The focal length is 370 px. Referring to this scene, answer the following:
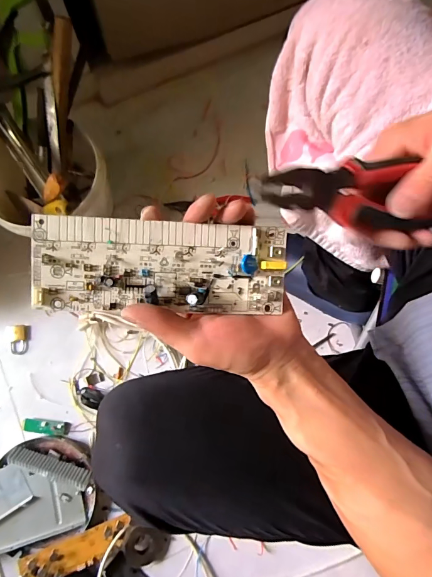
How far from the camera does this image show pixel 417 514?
261mm

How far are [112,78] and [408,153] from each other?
75.9 centimetres

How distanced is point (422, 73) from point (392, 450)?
354 mm

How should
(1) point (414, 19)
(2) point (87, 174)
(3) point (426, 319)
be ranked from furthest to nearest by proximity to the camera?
1. (2) point (87, 174)
2. (1) point (414, 19)
3. (3) point (426, 319)

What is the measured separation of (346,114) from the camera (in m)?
0.408

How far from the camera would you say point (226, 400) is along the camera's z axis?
1.100ft

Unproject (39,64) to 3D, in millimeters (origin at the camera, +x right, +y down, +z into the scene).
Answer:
(-302, -382, 611)

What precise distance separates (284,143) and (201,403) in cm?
36.9

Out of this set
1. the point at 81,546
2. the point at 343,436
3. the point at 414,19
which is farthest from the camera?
the point at 81,546

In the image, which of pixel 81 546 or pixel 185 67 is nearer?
pixel 81 546

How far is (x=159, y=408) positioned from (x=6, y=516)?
54.9 centimetres

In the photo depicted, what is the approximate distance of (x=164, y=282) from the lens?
10.97 inches

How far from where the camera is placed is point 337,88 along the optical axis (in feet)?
1.316

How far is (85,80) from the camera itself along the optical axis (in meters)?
0.805

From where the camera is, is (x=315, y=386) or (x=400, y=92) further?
(x=400, y=92)

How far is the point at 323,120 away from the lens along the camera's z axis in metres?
0.430

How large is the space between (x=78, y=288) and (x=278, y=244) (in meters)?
0.158

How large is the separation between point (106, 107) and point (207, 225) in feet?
2.403

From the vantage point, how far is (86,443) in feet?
2.275

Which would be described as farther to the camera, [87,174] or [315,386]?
[87,174]

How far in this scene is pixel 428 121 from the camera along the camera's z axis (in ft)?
0.893

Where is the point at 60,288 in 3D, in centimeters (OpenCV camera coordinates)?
(-11.5, 0.0, 26.5)

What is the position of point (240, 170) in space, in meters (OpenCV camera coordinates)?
(0.055, -0.276, 0.855)
